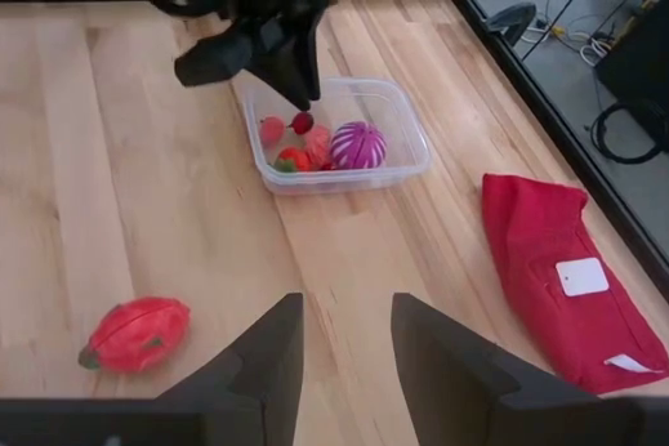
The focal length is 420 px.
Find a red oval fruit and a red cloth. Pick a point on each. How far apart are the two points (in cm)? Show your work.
Red oval fruit: pixel (138, 334), depth ≈ 27.9 cm
Red cloth: pixel (556, 284), depth ≈ 41.8 cm
Gap across the image ≈ 36.3 cm
Depth gap = 41.8 - 27.9 = 13.9 cm
Total distance = √(gap across the image² + depth gap²) = √(36.3² + 13.9²) = 38.9 cm
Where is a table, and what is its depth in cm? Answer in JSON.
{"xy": [22, 193], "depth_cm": 35.2}
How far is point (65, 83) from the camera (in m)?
0.41
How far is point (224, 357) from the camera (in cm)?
7.0
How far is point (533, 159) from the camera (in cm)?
51.8
